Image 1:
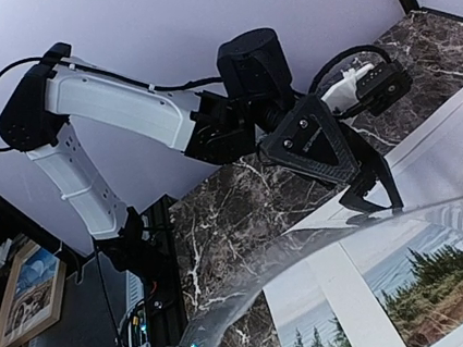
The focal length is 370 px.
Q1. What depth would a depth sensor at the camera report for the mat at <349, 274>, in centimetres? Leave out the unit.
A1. 43.4

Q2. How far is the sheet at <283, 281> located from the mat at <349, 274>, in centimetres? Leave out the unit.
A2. 9.5

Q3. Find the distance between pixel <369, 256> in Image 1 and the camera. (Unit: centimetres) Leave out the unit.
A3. 43.3

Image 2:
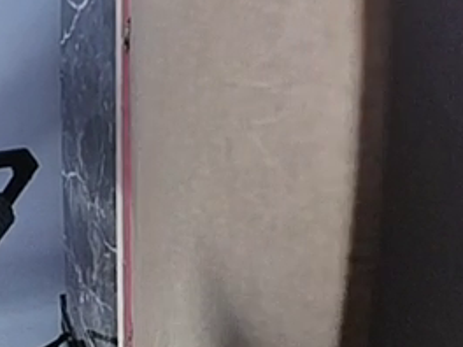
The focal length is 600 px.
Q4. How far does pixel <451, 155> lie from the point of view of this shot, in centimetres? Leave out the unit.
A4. 13.0

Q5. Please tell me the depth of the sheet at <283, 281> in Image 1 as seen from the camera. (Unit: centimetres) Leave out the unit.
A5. 49.0

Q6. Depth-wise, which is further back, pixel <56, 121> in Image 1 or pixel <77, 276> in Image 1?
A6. pixel <77, 276> in Image 1

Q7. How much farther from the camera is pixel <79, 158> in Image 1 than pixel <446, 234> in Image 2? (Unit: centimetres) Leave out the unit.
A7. 35.7

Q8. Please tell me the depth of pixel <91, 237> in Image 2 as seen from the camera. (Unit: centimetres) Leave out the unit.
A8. 55.6

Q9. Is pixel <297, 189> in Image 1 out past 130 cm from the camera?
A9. no

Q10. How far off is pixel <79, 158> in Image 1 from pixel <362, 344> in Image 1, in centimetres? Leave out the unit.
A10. 43.2

